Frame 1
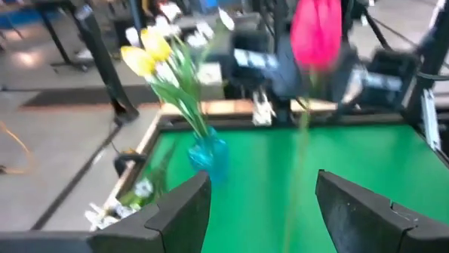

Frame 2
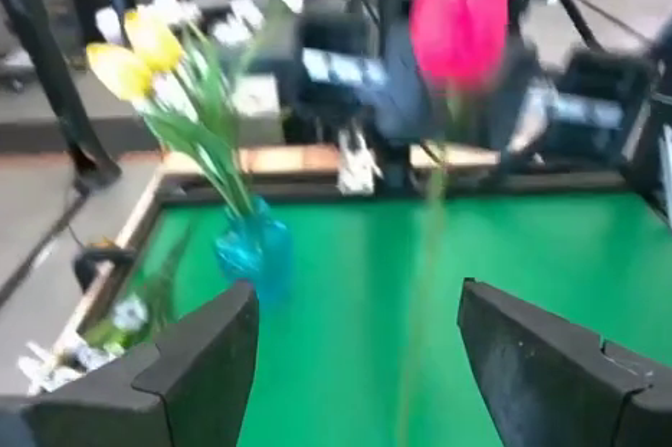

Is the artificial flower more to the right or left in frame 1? left
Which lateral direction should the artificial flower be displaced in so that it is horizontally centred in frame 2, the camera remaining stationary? right
